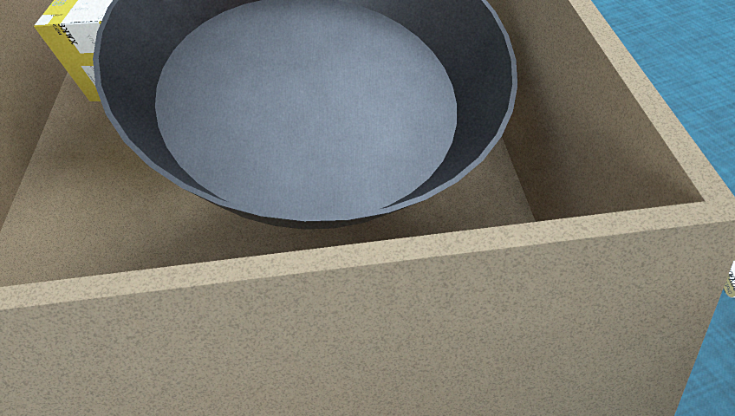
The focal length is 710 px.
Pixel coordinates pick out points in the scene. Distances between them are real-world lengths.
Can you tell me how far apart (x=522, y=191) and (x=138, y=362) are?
0.322 m

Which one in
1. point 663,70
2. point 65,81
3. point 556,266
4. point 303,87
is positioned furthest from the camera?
point 65,81

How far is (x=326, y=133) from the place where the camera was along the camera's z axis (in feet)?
1.404

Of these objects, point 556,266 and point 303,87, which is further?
point 303,87

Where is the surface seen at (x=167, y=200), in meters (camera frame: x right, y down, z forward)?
(-0.149, -0.005, 0.531)

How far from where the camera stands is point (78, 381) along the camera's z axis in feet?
0.866

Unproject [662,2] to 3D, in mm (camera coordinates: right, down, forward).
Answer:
(291, -203, 703)

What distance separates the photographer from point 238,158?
16.17 inches

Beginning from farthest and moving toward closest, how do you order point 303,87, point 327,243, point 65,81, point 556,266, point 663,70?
point 65,81 > point 663,70 > point 327,243 > point 303,87 > point 556,266

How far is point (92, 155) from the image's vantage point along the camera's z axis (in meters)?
0.581

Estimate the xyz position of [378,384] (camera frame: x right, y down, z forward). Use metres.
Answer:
(0.004, 0.070, 0.283)

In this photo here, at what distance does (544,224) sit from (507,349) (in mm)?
58

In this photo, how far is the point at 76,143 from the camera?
23.44 inches

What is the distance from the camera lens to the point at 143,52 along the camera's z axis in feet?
1.409

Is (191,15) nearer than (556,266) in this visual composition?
No

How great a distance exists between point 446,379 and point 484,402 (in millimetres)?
26

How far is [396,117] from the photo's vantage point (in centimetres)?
44.1

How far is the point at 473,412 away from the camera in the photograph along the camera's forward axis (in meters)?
0.304

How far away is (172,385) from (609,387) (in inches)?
7.04

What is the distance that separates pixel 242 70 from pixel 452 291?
25.5 centimetres

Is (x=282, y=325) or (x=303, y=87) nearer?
(x=282, y=325)

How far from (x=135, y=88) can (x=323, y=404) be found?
0.226 metres

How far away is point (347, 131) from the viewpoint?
0.430 meters
